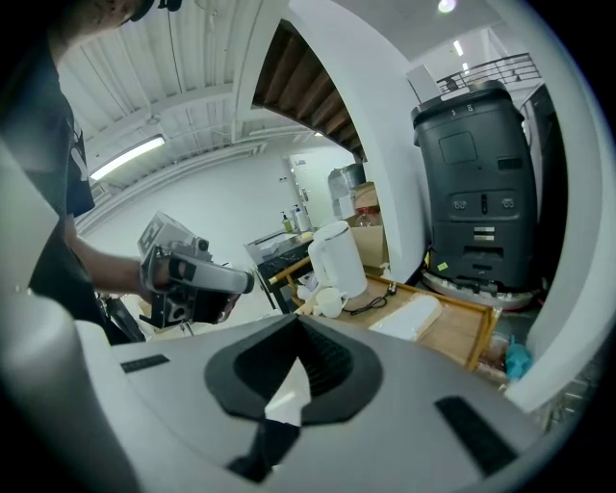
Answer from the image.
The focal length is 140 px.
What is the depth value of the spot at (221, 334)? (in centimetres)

roughly 7.0 cm

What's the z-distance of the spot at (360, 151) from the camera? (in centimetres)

roughly 253.0 cm

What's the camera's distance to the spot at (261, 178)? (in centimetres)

roughly 310.7 cm

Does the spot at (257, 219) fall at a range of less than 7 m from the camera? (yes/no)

yes

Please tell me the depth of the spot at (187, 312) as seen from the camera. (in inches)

roughly 6.4 in

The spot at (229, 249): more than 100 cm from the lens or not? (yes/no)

yes

